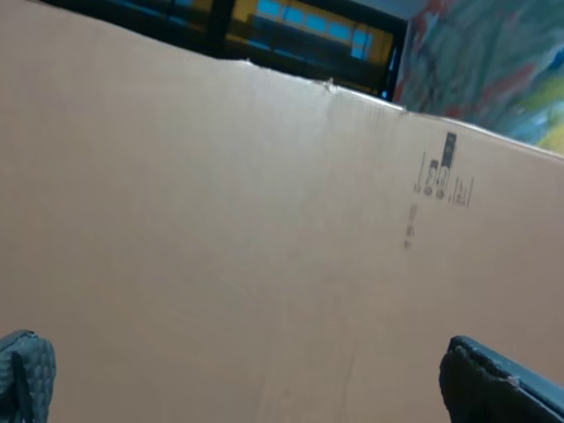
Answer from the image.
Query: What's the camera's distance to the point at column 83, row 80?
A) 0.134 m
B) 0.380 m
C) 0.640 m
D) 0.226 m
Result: C) 0.640 m
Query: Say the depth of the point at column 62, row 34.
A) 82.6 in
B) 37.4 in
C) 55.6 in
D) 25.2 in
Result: D) 25.2 in
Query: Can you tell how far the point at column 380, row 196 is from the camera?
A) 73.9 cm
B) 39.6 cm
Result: A) 73.9 cm
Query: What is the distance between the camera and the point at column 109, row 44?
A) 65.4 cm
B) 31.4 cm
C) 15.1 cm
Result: A) 65.4 cm
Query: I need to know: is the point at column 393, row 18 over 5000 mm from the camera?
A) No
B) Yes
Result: A) No
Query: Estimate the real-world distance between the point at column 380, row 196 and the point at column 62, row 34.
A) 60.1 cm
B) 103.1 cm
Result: A) 60.1 cm
